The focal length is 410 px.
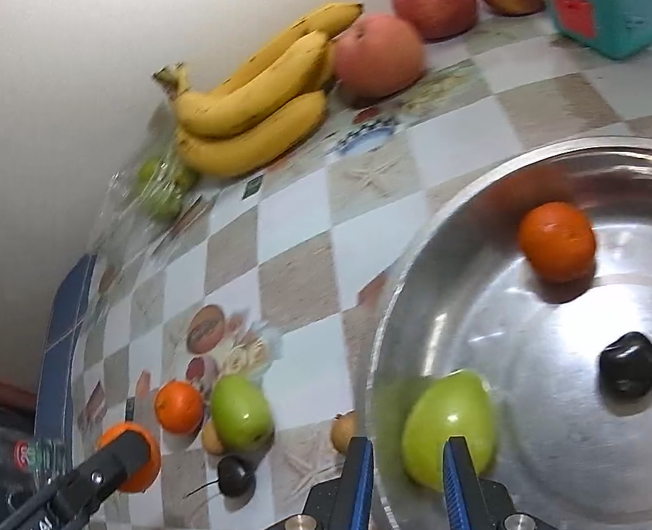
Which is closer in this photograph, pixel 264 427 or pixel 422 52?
pixel 264 427

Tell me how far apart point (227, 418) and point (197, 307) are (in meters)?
0.136

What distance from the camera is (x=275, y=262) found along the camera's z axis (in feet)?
0.940

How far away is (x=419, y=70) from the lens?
0.283 m

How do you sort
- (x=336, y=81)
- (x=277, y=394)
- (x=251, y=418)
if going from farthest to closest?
(x=336, y=81) > (x=277, y=394) > (x=251, y=418)

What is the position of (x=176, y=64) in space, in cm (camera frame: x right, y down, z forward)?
(-16.2, -21.3, 36.5)

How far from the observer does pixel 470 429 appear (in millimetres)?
136

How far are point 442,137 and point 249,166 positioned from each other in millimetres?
177

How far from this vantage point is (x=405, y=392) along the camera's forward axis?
17.3cm

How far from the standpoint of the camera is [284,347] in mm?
251

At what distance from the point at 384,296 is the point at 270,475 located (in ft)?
0.430

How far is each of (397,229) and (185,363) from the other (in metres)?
0.202

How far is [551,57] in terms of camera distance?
231 mm

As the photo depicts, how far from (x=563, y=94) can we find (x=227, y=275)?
0.905 feet

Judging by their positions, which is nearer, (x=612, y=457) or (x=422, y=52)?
(x=612, y=457)

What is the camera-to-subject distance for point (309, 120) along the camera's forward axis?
323 millimetres

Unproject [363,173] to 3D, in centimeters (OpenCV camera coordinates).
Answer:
(2.4, -6.3, 27.4)

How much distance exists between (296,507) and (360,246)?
6.27 inches

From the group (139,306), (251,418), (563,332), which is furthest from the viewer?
(139,306)

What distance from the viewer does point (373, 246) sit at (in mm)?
241

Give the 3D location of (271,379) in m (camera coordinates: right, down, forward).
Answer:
(-0.036, 0.071, 0.247)

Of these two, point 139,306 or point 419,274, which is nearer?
point 419,274

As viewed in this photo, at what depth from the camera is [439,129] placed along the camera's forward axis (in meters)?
0.254
